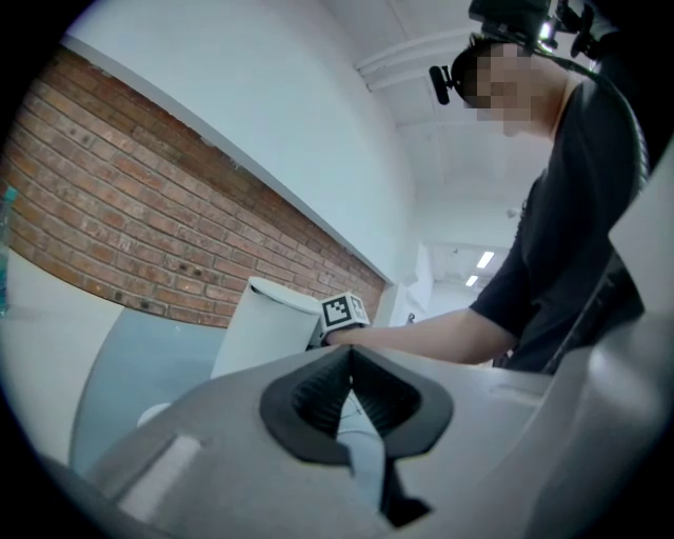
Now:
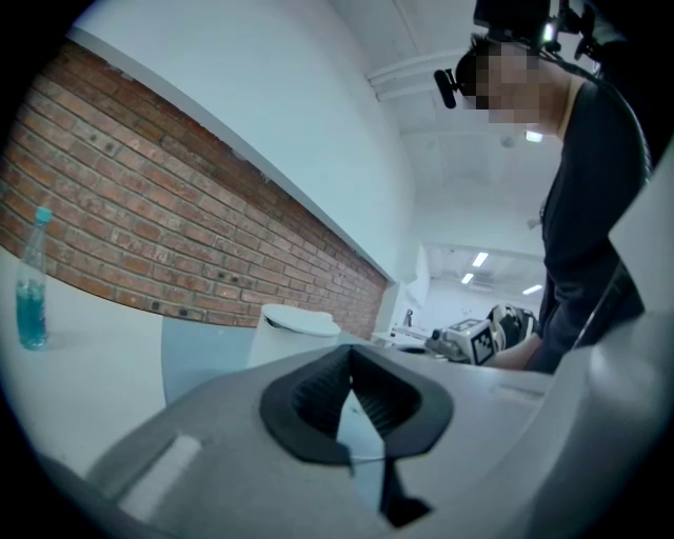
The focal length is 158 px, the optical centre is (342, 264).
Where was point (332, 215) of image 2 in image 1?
[311, 204]
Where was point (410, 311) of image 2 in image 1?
[412, 314]
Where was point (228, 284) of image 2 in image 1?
[190, 278]
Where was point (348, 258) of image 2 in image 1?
[336, 255]
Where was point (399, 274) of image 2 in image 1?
[398, 275]
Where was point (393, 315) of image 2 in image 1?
[391, 318]
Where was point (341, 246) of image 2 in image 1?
[328, 242]
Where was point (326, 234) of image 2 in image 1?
[309, 227]
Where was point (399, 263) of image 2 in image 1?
[398, 263]
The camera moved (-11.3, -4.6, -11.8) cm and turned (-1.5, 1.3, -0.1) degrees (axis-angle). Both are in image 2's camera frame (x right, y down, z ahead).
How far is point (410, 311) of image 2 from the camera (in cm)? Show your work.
In image 1: (412, 314)
Lens distortion: small
Without the rotation = (412, 314) rotated by (1.5, -1.3, 0.1) degrees = (407, 309)
Disparity in x = 407 − 410 = -3 px, too small to triangulate
Estimated depth ≈ 398.1 cm
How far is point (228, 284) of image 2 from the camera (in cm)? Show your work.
In image 1: (190, 278)
Lens distortion: too large to triangulate
Estimated depth ≈ 56.7 cm
